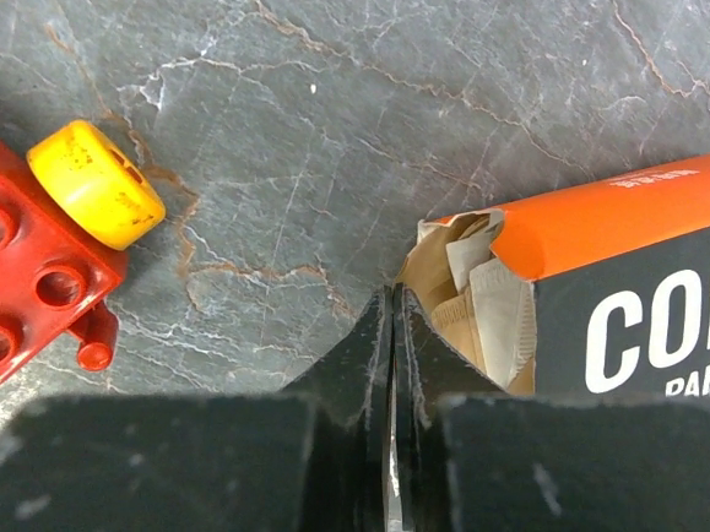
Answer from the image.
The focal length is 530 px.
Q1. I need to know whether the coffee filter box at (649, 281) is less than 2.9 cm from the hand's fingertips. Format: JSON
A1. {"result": false}

